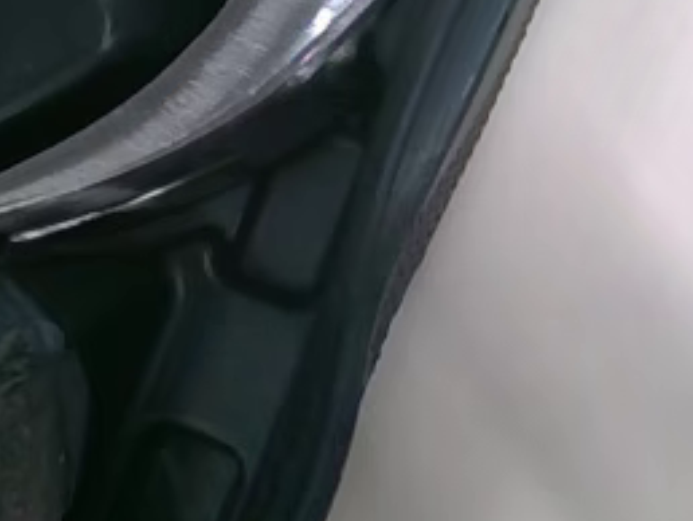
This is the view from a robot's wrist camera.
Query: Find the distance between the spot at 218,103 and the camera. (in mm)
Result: I'd estimate 100 mm.
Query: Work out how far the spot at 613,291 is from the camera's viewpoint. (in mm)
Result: Roughly 115 mm from the viewpoint.
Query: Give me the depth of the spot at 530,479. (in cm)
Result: That's 11.4 cm.
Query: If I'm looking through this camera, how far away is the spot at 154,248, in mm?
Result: Its depth is about 108 mm.
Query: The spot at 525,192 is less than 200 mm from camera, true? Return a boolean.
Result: true
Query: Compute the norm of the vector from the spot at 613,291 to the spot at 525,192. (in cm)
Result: Roughly 1.5 cm in a straight line.
